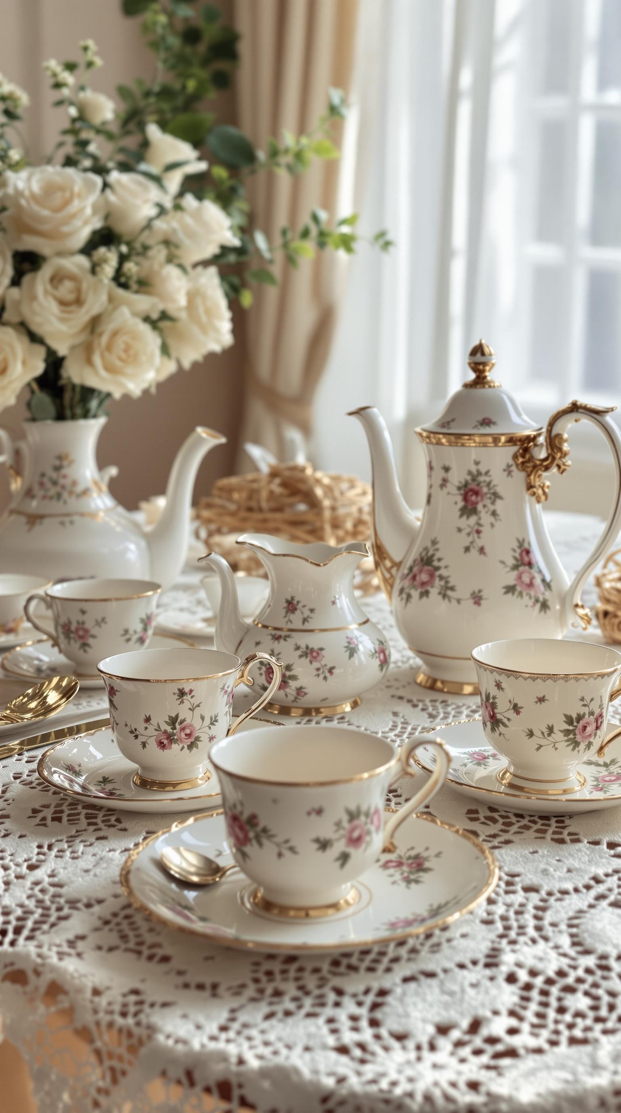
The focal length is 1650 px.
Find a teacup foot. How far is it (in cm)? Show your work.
Pixel: (302, 912)
Opposite edges: (249, 907), (357, 903)
Size in pixels = √((357 − 249)² + (907 − 903)²) = 108 px
Actual size ≈ 4.4 cm
Depth = focal length × actual size ÷ size in pixels = 1650 × 4.4 ÷ 108 = 67.2 cm
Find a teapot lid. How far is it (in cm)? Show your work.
Pixel: (480, 409)
Opposite edges: (442, 443), (501, 386)
Size in pixels = √((501 − 442)² + (443 − 386)²) = 82 px
Actual size ≈ 4.9 cm
Depth = focal length × actual size ÷ size in pixels = 1650 × 4.9 ÷ 82 = 98.6 cm
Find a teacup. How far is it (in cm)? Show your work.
Pixel: (313, 810)
Opposite edges: (237, 864), (422, 739)
Size in pixels = √((422 − 237)² + (864 − 739)²) = 223 px
Actual size ≈ 8.9 cm
Depth = focal length × actual size ÷ size in pixels = 1650 × 8.9 ÷ 223 = 65.9 cm
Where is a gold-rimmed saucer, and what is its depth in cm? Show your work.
Pixel: (382, 907)
Opposite edges: (128, 894), (495, 881)
Size in pixels = √((495 − 128)² + (894 − 881)²) = 367 px
Actual size ≈ 15.0 cm
Depth = focal length × actual size ÷ size in pixels = 1650 × 15.0 ÷ 367 = 67.4 cm
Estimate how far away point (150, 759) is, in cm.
80.2
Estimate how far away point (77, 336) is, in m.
1.129
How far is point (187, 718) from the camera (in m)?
0.798
